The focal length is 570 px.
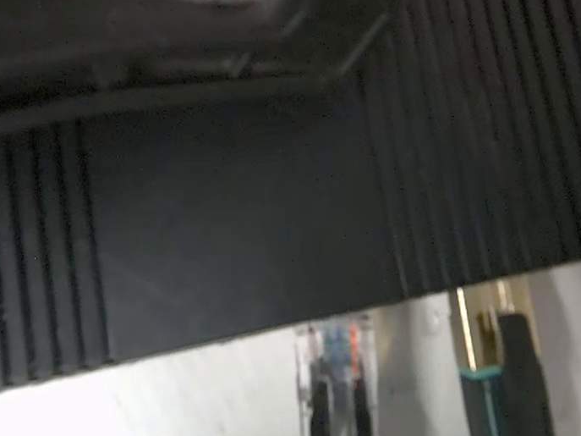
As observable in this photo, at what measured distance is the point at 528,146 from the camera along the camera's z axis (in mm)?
81

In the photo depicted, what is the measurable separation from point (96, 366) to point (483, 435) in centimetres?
5.8

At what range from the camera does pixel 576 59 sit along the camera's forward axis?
0.084 metres

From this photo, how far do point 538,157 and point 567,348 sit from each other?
0.040m

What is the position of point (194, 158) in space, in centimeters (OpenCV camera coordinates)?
(-1.3, -0.8, 8.2)

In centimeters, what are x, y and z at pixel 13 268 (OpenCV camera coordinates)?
(-3.6, 0.6, 7.9)

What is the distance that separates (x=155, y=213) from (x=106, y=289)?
11 millimetres

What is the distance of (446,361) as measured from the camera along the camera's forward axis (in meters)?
0.102

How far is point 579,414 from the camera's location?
0.328 feet

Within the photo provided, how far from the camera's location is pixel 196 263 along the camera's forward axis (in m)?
0.079

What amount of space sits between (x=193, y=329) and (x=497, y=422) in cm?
4.8

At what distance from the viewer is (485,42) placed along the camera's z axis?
0.274 feet

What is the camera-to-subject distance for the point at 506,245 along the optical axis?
79mm

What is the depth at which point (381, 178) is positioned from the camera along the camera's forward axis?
3.18 inches

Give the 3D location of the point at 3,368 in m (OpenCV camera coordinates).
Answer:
(-0.036, 0.018, 0.078)

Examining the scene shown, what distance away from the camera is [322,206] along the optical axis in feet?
0.264

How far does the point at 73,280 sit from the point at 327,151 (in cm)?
3.8

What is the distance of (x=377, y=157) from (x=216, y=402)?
50mm
